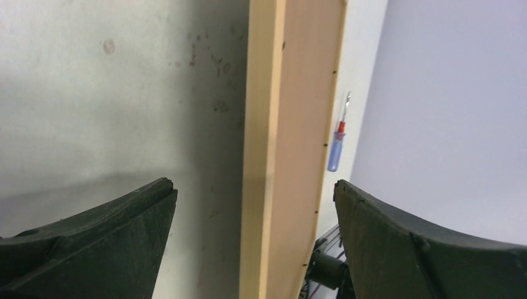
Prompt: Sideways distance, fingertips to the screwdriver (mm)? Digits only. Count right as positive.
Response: +158

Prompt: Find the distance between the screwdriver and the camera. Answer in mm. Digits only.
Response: 543

